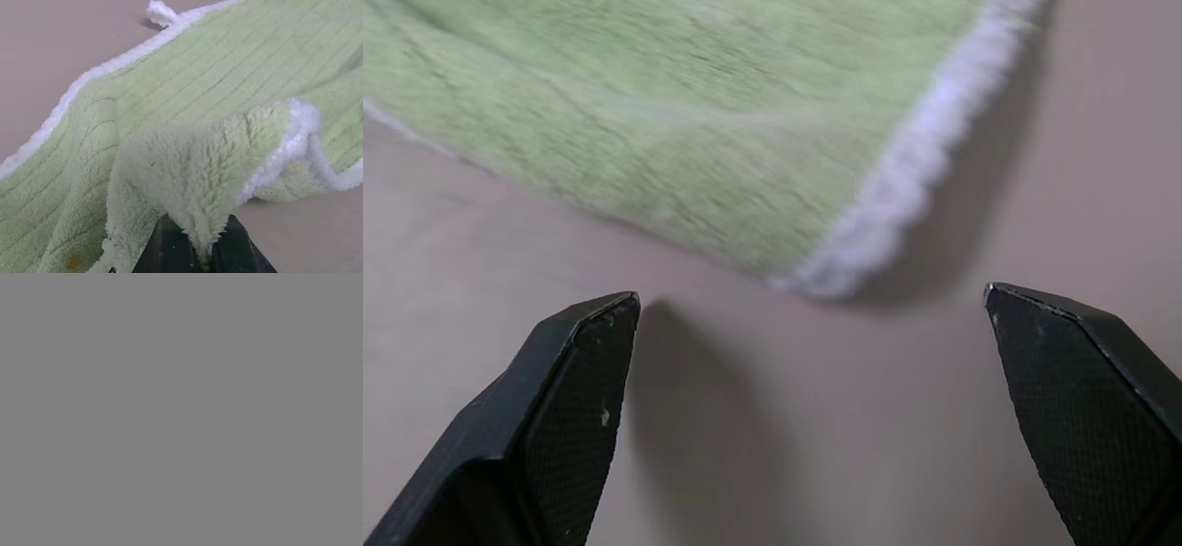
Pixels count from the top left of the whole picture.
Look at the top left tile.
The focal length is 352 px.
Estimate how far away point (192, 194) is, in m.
0.071
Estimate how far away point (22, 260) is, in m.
0.124
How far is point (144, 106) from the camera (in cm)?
16.4
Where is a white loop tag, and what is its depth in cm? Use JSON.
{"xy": [162, 11], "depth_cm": 21.2}
